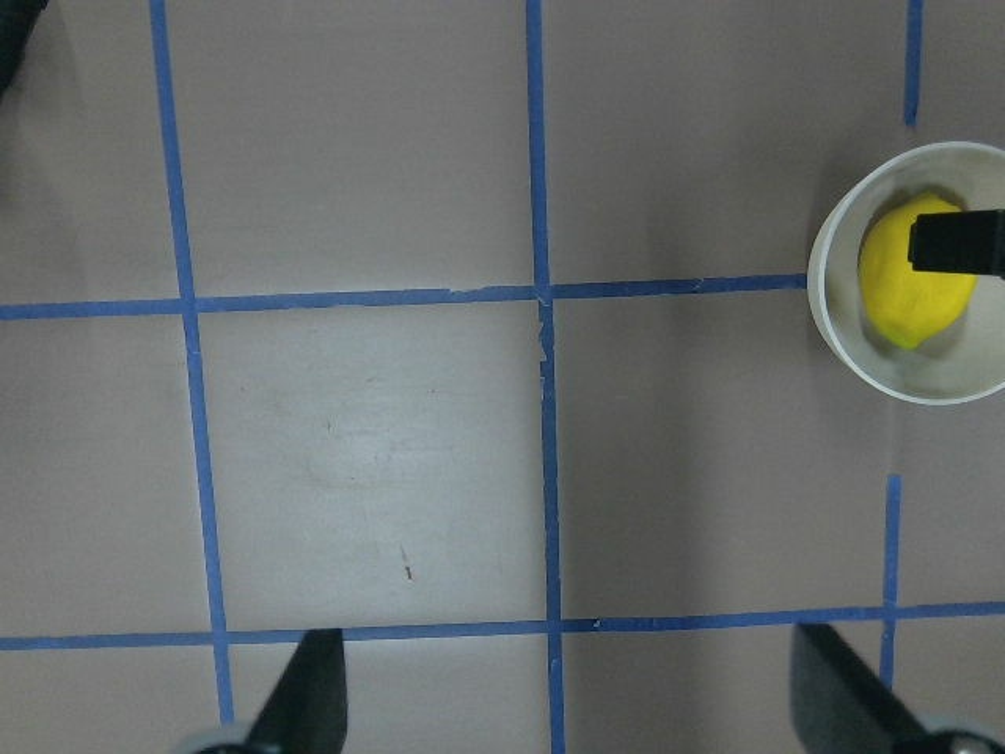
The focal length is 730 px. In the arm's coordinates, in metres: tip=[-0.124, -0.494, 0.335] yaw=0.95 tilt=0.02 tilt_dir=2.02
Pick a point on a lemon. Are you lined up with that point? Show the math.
Lemon: at (913, 305)
Going straight down, the gripper lands at: (525, 414)
Error right in the image ≈ 0.231 m
Error up in the image ≈ 0.068 m
Image right, in the arm's axes = (cos(yaw), sin(yaw)) = (cos(0.95), sin(0.95)) = (0.582, 0.813)
Image up, in the arm's axes = (-sin(yaw), cos(yaw)) = (-0.813, 0.582)
Move = error right × image right + error up × image up = 0.231 × (0.582, 0.813) + 0.068 × (-0.813, 0.582) = (0.079, 0.227) m
Goal = tip + move = (-0.124, -0.494) + (0.079, 0.227) = (-0.045, -0.267) m
Distance to move = √(0.079² + 0.227²) = 0.240 m
Lined up (within 0.02 m)? 0.240 ≥ 0.02, so no
